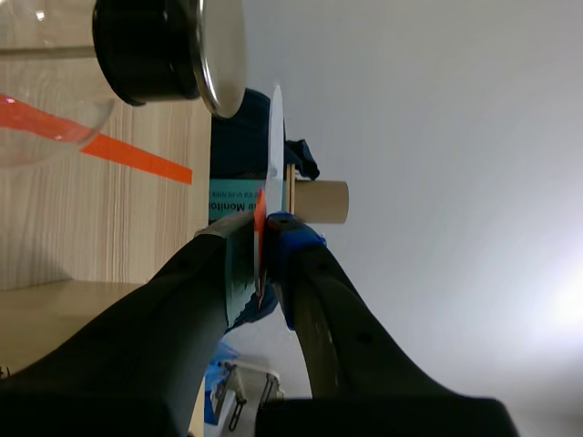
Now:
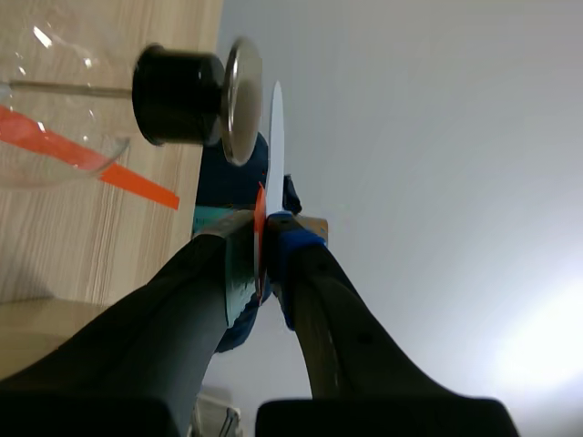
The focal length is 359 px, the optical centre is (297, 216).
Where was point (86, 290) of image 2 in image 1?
[105, 271]
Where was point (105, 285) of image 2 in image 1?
[124, 264]
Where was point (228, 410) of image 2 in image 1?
[267, 375]
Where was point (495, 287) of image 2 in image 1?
[529, 239]
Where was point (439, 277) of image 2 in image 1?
[469, 233]
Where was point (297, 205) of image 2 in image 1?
[314, 169]
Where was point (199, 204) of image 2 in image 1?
[213, 177]
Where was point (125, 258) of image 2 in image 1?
[141, 236]
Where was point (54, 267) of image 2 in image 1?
[67, 249]
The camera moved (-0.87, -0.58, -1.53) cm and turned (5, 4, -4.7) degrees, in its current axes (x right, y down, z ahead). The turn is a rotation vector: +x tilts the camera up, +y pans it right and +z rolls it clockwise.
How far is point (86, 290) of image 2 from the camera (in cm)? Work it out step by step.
Match in image 1: (105, 271)
Lens distortion: small
Corrected for the turn = (105, 271) rotated by (-5, -4, 4.7) degrees = (63, 289)
Disparity in x = 63 − 86 = -23 px
Pixels from centre = 63 − 297 = -234 px
Depth = (focal length × move right − pixels from centre × move ahead) ÷ disparity = (359 × (-0.87) − (-234) × (-1.53)) ÷ (-23) = (-312.33 − 358.02) ÷ (-23) = -670.35 ÷ (-23) = 29.1 cm
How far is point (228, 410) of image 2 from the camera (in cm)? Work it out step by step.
Match in image 1: (267, 375)
Lens distortion: small
Corrected for the turn = (267, 375) rotated by (-5, -4, 4.7) degrees = (225, 412)
Disparity in x = 225 − 228 = -3 px, too small to triangulate
Depth by eye ≈ 196.4 cm
